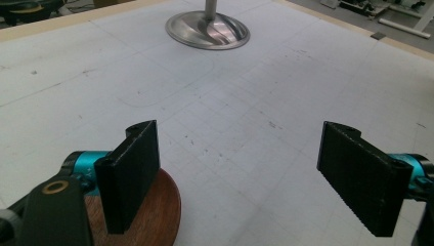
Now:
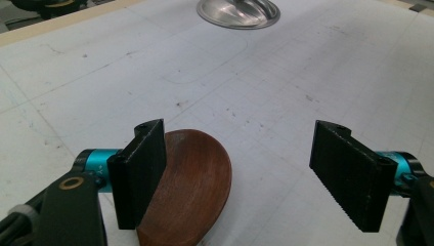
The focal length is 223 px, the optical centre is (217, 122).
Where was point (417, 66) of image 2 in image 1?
[376, 92]
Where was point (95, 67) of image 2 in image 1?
[45, 85]
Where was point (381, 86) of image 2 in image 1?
[343, 113]
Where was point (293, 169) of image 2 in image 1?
[250, 205]
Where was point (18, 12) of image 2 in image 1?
out of view
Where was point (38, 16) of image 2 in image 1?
[3, 21]
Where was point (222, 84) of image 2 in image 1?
[183, 108]
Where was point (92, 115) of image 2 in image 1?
[31, 142]
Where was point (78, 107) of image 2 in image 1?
[15, 132]
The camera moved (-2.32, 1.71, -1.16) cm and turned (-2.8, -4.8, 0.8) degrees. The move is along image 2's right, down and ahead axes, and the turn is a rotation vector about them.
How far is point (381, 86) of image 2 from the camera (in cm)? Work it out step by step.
Match in image 1: (343, 113)
Lens distortion: small
Corrected for the turn = (343, 113) rotated by (2.8, 4.8, -0.8) degrees = (369, 99)
Shift in y = 99 - 86 = 13 px
Pixels from centre = 99 - 122 = -23 px
Depth = (focal length * move down - pixels from centre * move ahead) / shift = (223 * 1.71 - (-23) * (-1.16)) / 13 = (381.33 - 26.68) / 13 = 354.65 / 13 = 27.3 cm
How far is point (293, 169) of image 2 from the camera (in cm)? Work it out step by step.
Match in image 1: (250, 205)
Lens distortion: small
Corrected for the turn = (250, 205) rotated by (2.8, 4.8, -0.8) degrees = (270, 193)
Shift in y = 193 - 169 = 24 px
Pixels from centre = 193 - 122 = 71 px
Depth = (focal length * move down - pixels from centre * move ahead) / shift = (223 * 1.71 - 71 * (-1.16)) / 24 = (381.33 - (-82.36)) / 24 = 463.69 / 24 = 19.3 cm
